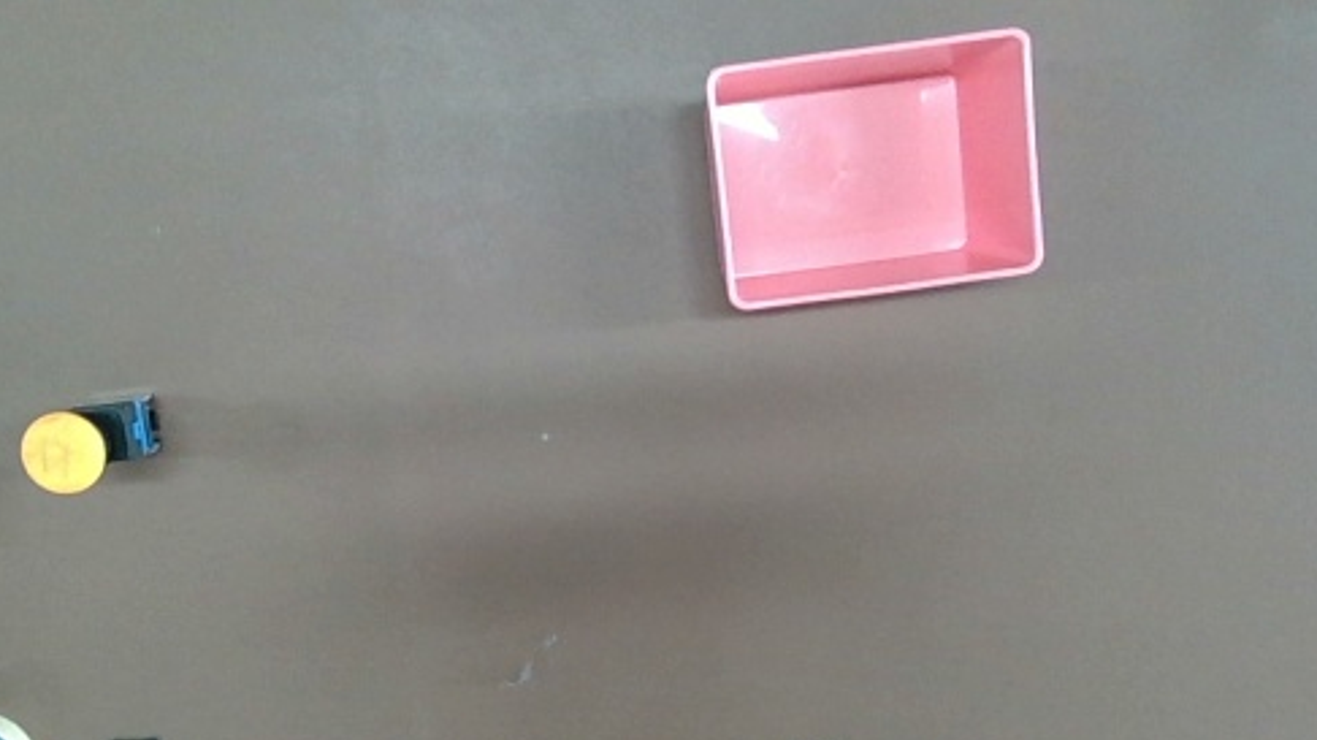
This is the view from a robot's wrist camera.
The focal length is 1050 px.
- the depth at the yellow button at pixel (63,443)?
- Somewhere near 48.2 cm.
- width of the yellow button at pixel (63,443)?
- Around 4.0 cm across.
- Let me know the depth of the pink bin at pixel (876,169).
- Maybe 53.7 cm.
